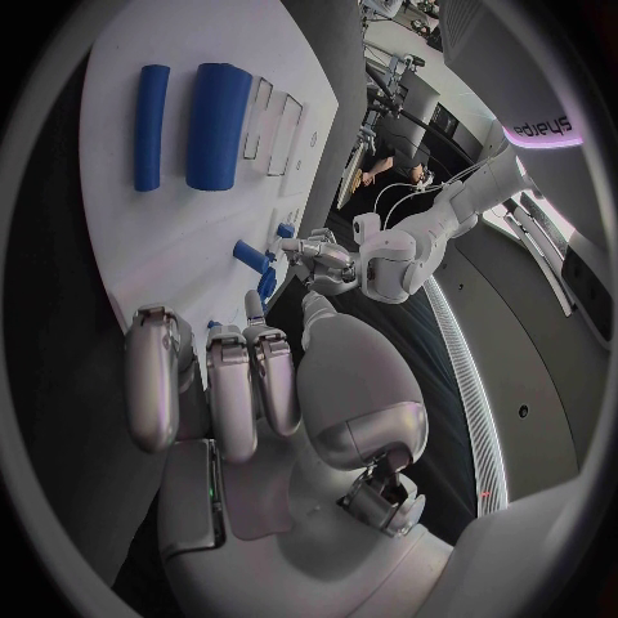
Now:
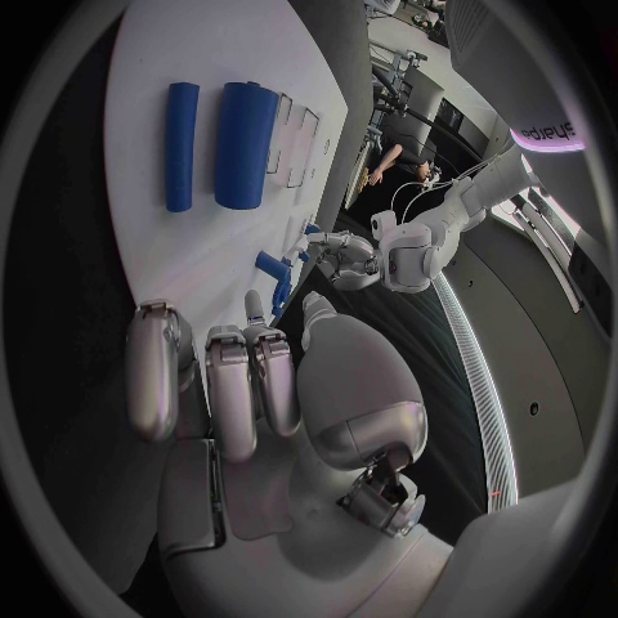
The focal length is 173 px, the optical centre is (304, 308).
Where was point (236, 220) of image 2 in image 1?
[211, 207]
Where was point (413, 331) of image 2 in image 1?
[403, 332]
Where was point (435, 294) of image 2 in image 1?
[425, 296]
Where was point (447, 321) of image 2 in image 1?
[437, 323]
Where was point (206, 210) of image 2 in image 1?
[178, 194]
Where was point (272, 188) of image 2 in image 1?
[252, 176]
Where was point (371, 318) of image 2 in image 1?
[360, 319]
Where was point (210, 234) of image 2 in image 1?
[183, 219]
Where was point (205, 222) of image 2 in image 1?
[177, 205]
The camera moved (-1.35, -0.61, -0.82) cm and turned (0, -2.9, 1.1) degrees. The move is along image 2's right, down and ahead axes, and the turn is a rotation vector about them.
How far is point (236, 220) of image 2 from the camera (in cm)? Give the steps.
Match in image 1: (211, 207)
Lens distortion: too large to triangulate
Depth ≈ 13.5 cm
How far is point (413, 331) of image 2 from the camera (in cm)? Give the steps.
Match in image 1: (403, 332)
Lens distortion: too large to triangulate
Depth ≈ 118.0 cm
